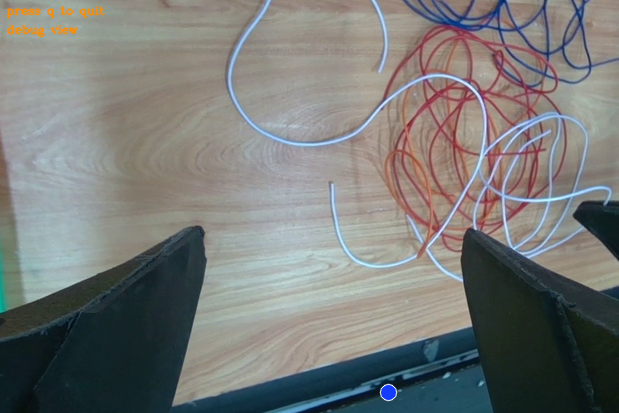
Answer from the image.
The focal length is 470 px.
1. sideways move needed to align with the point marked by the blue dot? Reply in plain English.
Lining my fingers up with the point marked by the blue dot takes a sideways move of 44 mm to the right.
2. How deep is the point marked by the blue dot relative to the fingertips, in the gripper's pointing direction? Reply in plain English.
The approach depth from the fingertips to the point marked by the blue dot is about 31 mm.
